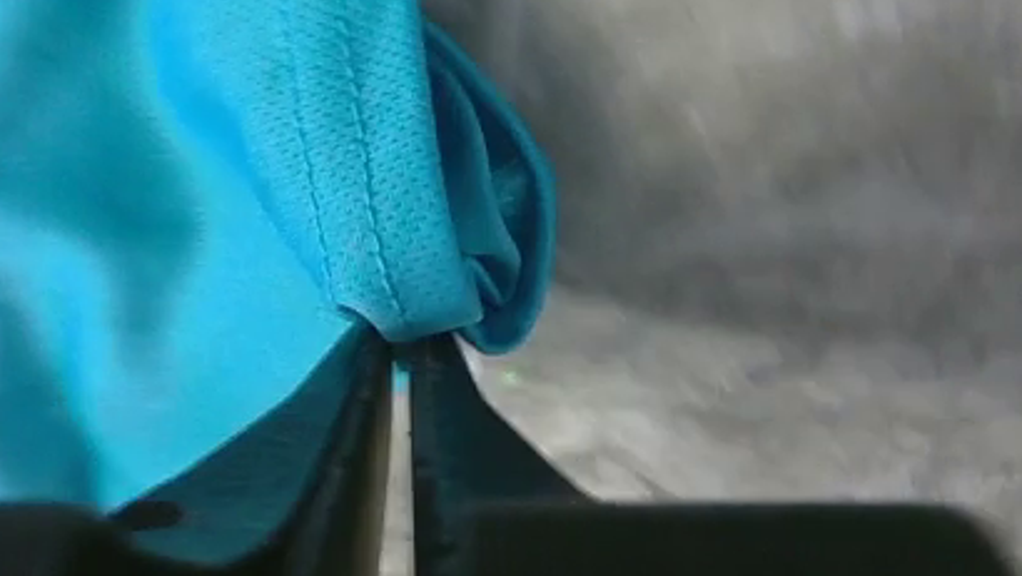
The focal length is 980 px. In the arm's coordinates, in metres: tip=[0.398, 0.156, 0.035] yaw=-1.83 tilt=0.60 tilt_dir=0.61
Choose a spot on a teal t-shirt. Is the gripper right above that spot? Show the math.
Teal t-shirt: at (43, 103)
Where the gripper would land: (457, 280)
Gap right in the picture ≈ -0.083 m
Gap up in the picture ≈ 0.019 m
Picture right, in the arm's axes = (cos(yaw), sin(yaw)) = (cos(-1.83), sin(-1.83)) = (-0.256, -0.967)
Picture up, in the arm's axes = (-sin(yaw), cos(yaw)) = (0.967, -0.256)
Move = gap right * picture right + gap up * picture up = -0.083 * (-0.256, -0.967) + 0.019 * (0.967, -0.256) = (0.040, 0.075) m
Goal = tip + move = (0.398, 0.156) + (0.040, 0.075) = (0.438, 0.231) m
Distance to move = sqrt(0.040^2 + 0.075^2) = 0.085 m
Lined up (within 0.02 m)? 0.085 >= 0.02, so no
